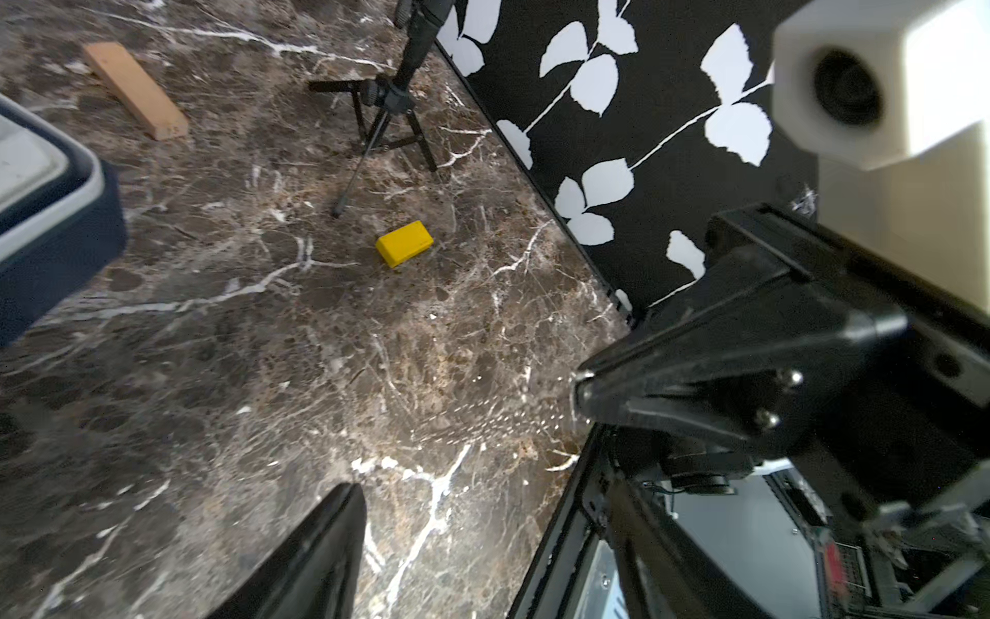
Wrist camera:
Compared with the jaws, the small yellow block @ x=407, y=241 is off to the left.
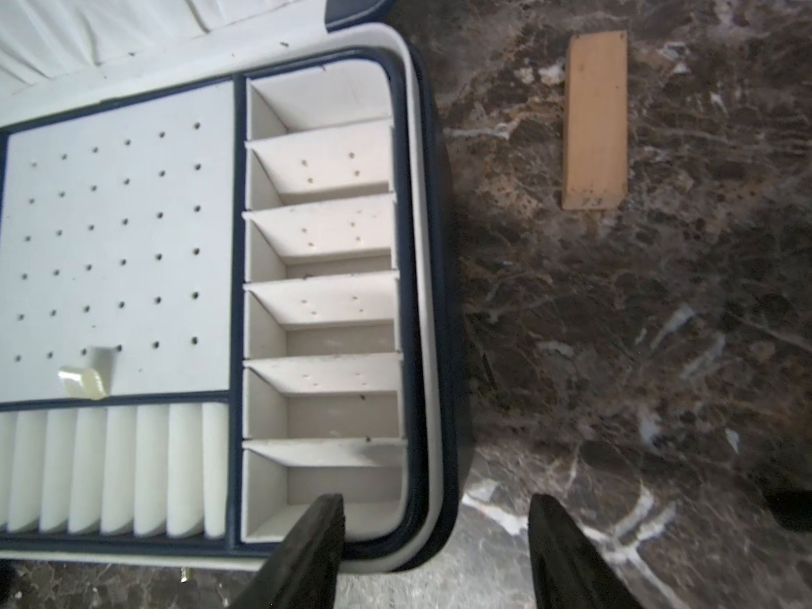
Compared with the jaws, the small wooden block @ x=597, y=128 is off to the right.
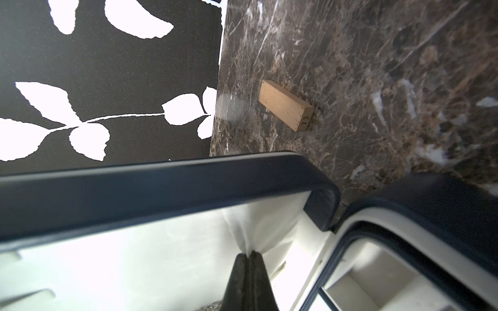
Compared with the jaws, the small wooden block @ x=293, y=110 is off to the right.
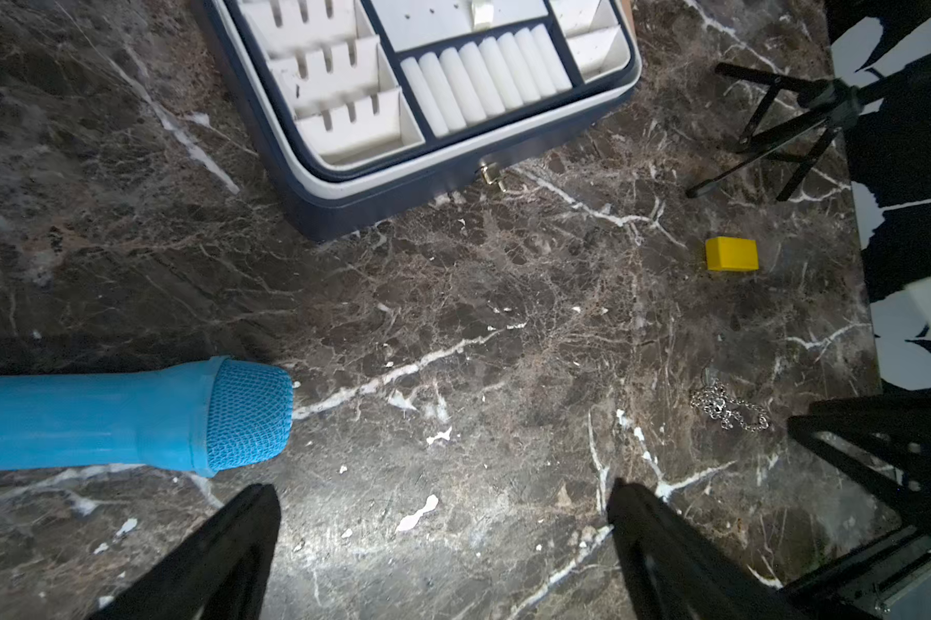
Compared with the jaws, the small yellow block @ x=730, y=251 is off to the right.
